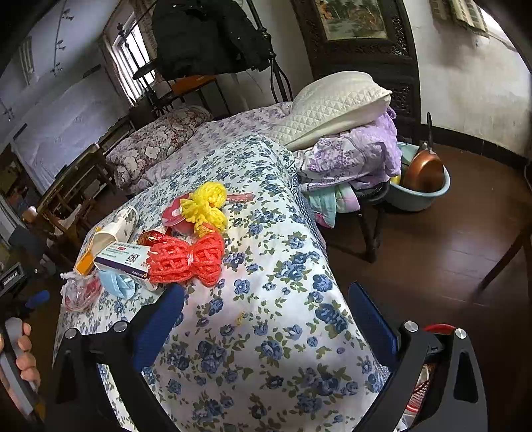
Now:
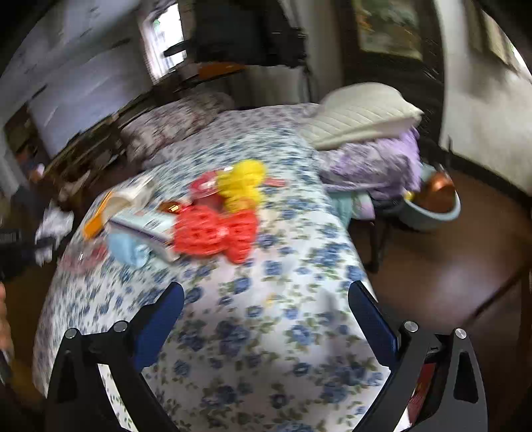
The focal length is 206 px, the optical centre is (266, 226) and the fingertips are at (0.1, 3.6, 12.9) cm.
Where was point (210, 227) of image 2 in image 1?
[178, 256]
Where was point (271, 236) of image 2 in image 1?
[239, 254]
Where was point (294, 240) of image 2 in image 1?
[260, 255]
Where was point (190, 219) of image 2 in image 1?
[160, 251]
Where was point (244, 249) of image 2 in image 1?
[211, 273]
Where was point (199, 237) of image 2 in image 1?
[171, 267]
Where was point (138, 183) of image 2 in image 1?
[120, 216]
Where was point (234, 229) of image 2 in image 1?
[199, 255]
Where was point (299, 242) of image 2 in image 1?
[265, 257]
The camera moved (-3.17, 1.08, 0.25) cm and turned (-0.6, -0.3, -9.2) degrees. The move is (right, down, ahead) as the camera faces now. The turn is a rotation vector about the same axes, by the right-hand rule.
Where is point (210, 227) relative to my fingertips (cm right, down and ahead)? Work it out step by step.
Match in image 1: (178, 256)
Lens distortion: too large to triangulate
Depth by eye ≈ 15.7 cm
Right of the camera = (x - centre x) · depth / focal length = (210 - 266) · 15.7 / 206 = -4.3 cm
Down from the camera = (y - centre y) · depth / focal length = (227 - 226) · 15.7 / 206 = 0.1 cm
From the fingertips = (right, down, depth) - fingertips = (-4.3, 0.1, 15.7) - (0.1, 3.6, 12.9) = (-4.4, -3.5, 2.8) cm
Would the fingertips close on that exact spot? no
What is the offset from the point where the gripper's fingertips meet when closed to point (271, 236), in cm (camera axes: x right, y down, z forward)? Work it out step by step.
Match in image 1: (239, 254)
Lens distortion: small
Without the rotation = (239, 254) rotated by (0.6, 0.3, 9.2) degrees = (236, 247)
Parallax in x = 236 - 271 = -35 px
Pixels from centre = 236 - 266 = -30 px
Depth = (focal length · move right - pixels from centre · move ahead) / parallax = (206 · (-3.17) - (-30) · 0.25) / (-35) = (-653.02 - (-7.5)) / (-35) = -645.52 / (-35) = 18.4 cm
Right of the camera = (x - centre x) · depth / focal length = (271 - 266) · 18.4 / 206 = 0.4 cm
Down from the camera = (y - centre y) · depth / focal length = (236 - 226) · 18.4 / 206 = 0.9 cm
From the fingertips = (right, down, depth) - fingertips = (0.4, 0.9, 18.4) - (0.1, 3.6, 12.9) = (0.3, -2.7, 5.5) cm
Would the fingertips close on that exact spot? no
